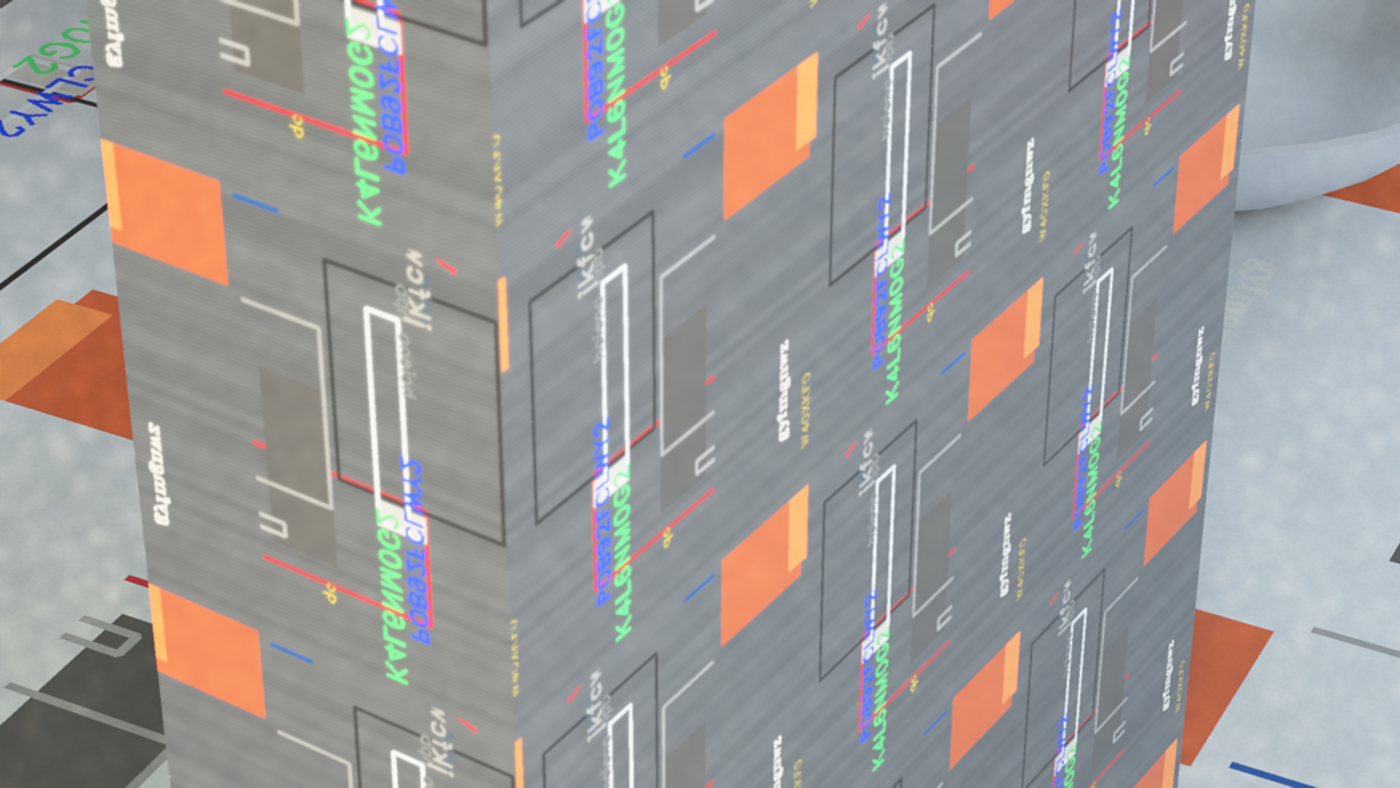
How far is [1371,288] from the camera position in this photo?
0.747 m

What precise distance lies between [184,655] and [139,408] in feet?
0.114

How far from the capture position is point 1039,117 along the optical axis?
453 millimetres

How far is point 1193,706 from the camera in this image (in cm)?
62.3

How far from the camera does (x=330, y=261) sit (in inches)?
14.39

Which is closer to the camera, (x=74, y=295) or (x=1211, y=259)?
(x=1211, y=259)

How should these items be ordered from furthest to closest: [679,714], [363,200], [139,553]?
[139,553]
[679,714]
[363,200]

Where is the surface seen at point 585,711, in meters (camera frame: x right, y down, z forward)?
(-0.013, 0.037, 0.397)

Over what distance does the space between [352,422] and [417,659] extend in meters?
0.030

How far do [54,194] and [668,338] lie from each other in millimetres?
422

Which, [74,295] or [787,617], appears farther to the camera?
[74,295]

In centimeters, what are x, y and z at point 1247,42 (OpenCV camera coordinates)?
(8.1, -5.2, 50.8)

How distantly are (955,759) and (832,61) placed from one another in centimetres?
13.7

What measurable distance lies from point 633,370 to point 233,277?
45 millimetres

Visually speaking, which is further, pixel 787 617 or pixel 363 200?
pixel 787 617

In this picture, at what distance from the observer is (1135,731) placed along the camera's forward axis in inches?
22.05

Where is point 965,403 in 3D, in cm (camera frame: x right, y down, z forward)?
(3.6, 0.1, 46.2)

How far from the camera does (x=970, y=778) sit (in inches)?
19.89

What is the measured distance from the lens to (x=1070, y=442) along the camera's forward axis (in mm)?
498

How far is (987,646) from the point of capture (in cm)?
49.5

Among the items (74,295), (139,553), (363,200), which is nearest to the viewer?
(363,200)

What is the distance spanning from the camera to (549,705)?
389 mm

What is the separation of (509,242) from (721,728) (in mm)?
99
